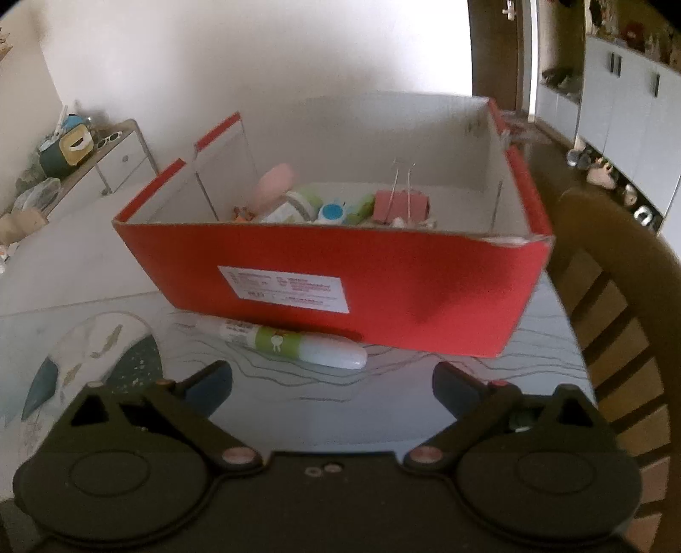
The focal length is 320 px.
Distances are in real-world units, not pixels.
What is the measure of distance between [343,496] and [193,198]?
28.1 cm

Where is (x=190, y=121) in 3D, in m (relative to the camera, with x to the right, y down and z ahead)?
(-0.530, -0.620, 0.965)

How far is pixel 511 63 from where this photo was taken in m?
1.79

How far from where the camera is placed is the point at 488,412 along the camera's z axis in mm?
76

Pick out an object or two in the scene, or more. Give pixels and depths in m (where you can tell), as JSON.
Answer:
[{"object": "wooden chair", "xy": [617, 298]}, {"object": "pink rounded container", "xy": [275, 181], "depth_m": 0.273}]

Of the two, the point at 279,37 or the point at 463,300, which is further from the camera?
the point at 279,37

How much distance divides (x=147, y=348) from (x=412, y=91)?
3.505 feet

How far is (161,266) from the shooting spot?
20.5 centimetres

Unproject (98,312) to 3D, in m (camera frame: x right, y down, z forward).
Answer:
(-0.268, 0.026, 0.286)

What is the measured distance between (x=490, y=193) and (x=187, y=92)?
43.38 inches

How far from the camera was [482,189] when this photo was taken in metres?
0.29

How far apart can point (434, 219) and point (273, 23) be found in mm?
936

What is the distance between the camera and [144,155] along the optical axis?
991mm

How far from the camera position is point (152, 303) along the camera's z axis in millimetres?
276

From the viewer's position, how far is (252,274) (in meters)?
0.18

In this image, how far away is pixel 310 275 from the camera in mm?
162

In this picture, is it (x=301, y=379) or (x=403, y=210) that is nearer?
(x=301, y=379)
